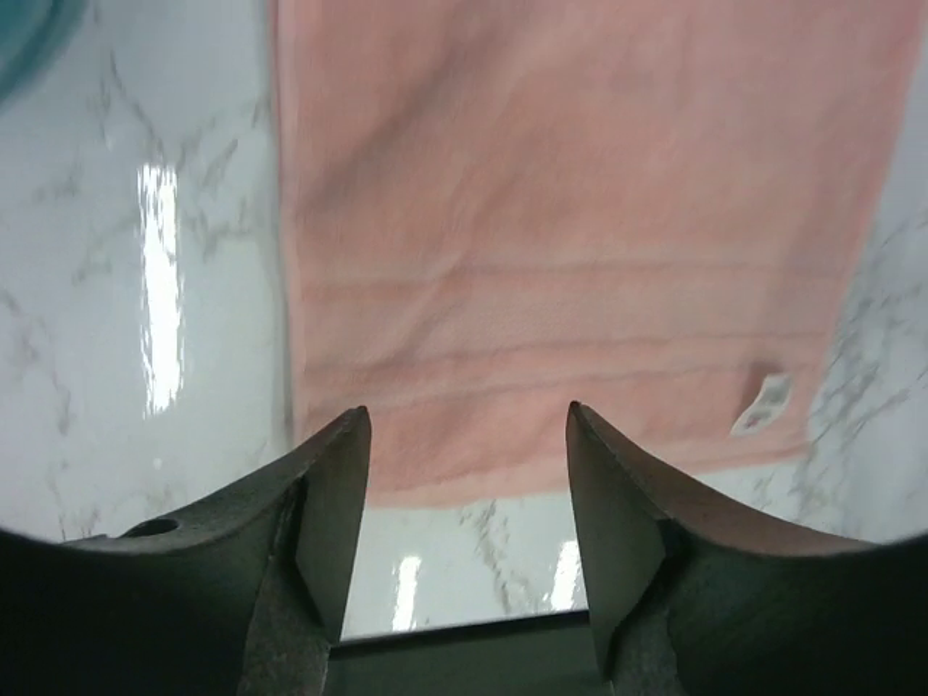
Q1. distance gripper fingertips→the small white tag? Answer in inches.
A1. 12.4 inches

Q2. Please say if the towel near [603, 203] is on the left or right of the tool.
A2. right

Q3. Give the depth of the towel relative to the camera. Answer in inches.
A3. 12.0 inches

